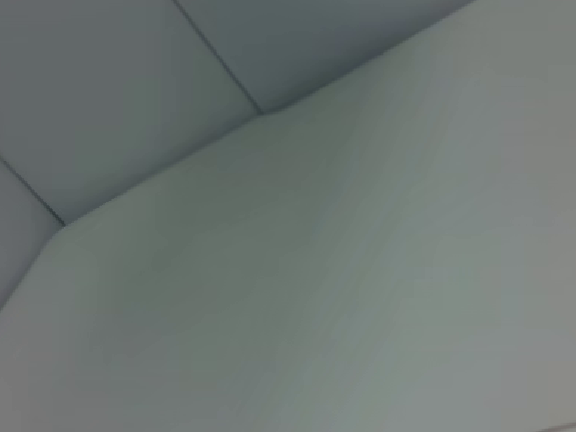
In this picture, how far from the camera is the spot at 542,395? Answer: 44.3 centimetres
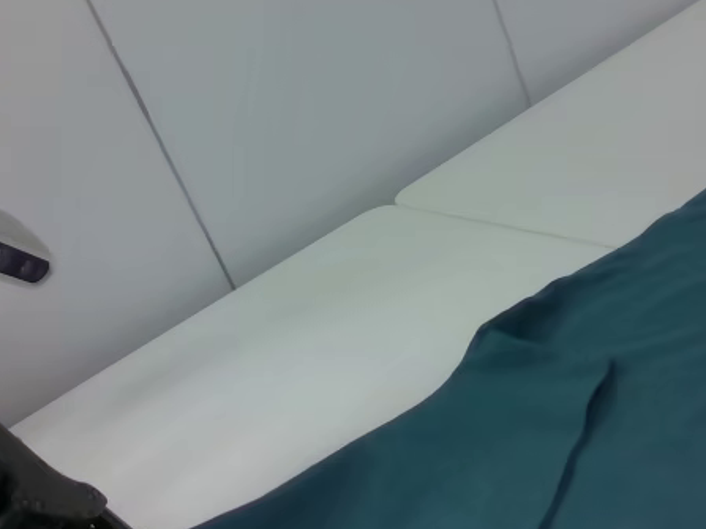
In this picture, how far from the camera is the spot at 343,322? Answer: 74.8 centimetres
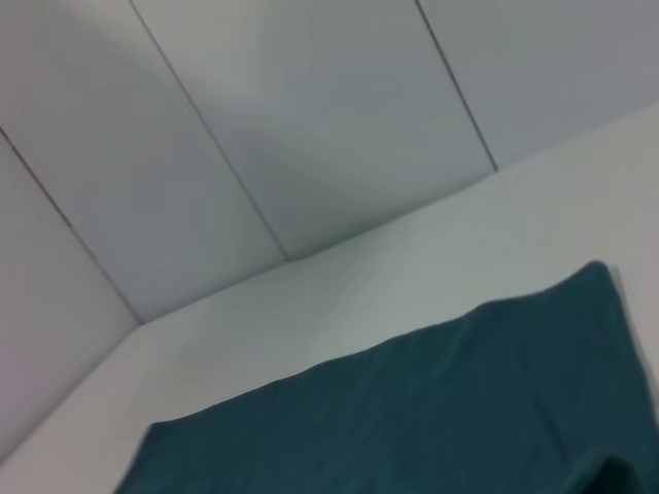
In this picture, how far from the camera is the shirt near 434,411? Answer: 48.1 centimetres
